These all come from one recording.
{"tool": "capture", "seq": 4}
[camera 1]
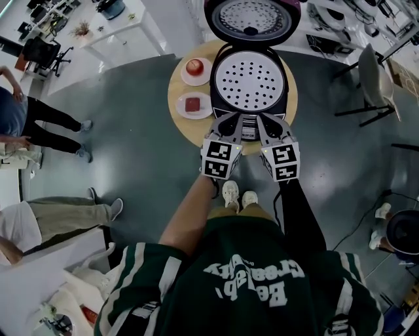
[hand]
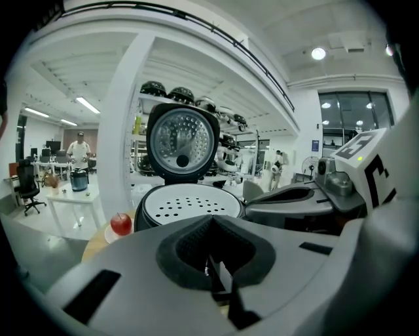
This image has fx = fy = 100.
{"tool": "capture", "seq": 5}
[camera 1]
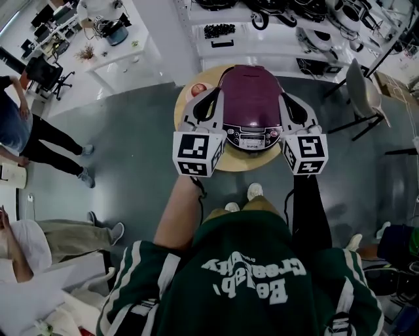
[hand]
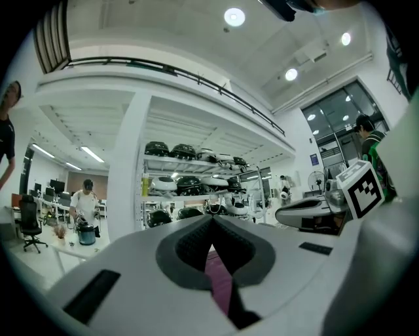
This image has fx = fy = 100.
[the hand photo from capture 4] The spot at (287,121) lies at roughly two hundred forty-two centimetres from the camera.
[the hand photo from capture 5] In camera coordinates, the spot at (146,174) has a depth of ninety-two centimetres.
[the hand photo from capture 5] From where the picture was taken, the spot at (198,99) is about one hundred thirty-five centimetres away.
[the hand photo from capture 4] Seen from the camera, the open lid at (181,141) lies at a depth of thirty-four centimetres.
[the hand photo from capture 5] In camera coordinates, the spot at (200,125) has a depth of two hundred ten centimetres.
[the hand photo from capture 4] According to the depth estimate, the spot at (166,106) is twenty-seven centimetres from the camera.
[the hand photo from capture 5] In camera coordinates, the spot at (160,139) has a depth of two hundred forty-three centimetres.
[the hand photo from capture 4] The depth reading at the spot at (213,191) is thirty centimetres.
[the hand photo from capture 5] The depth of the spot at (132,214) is sixty-eight centimetres.
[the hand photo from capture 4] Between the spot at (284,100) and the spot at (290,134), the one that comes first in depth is the spot at (284,100).
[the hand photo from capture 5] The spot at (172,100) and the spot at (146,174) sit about ninety-eight centimetres from each other.
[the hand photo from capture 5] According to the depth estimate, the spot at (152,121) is one hundred seventy-eight centimetres from the camera.
